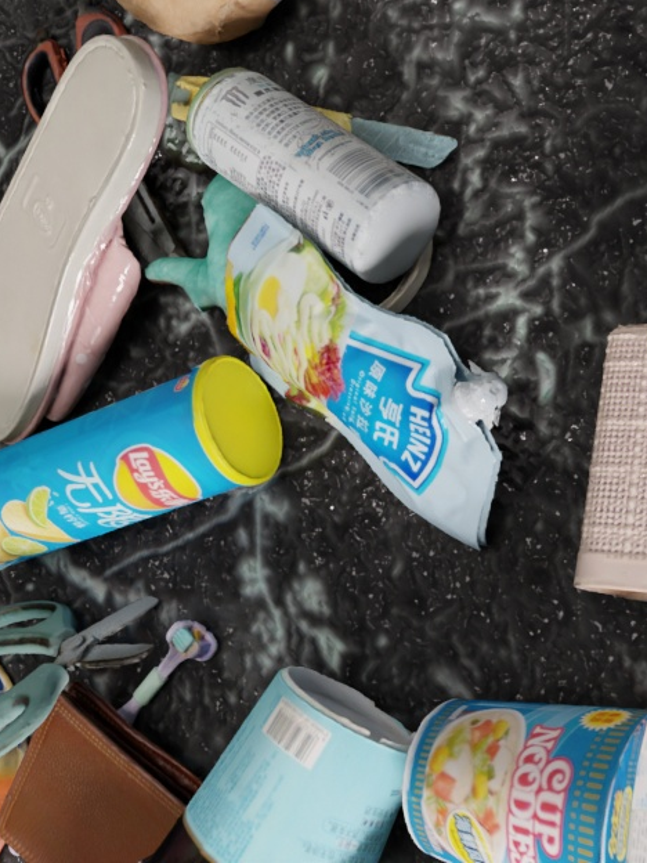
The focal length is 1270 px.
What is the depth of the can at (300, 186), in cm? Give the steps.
Edge pixels: (201, 87), (424, 251)
Actual size parallel to the image plane ~ 14.6 cm
Apparent size = sqrt((424 - 201)**2 + (251 - 87)**2) = 277 px
Depth = focal length * actual size / apparent size = 1270 * 14.6 / 277 = 66.9 cm
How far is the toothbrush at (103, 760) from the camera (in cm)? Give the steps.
Edge pixels: (190, 620), (61, 862)
Actual size parallel to the image plane ~ 15.6 cm
Apparent size = sqrt((190 - 61)**2 + (862 - 620)**2) = 274 px
Depth = focal length * actual size / apparent size = 1270 * 15.6 / 274 = 72.3 cm
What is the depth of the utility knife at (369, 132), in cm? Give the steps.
Edge pixels: (169, 83), (454, 152)
Actual size parallel to the image plane ~ 16.8 cm
Apparent size = sqrt((454 - 169)**2 + (152 - 83)**2) = 293 px
Depth = focal length * actual size / apparent size = 1270 * 16.8 / 293 = 72.8 cm
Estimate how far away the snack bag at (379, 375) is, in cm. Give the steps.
Edge pixels: (228, 244), (497, 484)
Actual size parallel to the image plane ~ 18.0 cm
Apparent size = sqrt((497 - 228)**2 + (484 - 244)**2) = 361 px
Depth = focal length * actual size / apparent size = 1270 * 18.0 / 361 = 63.3 cm
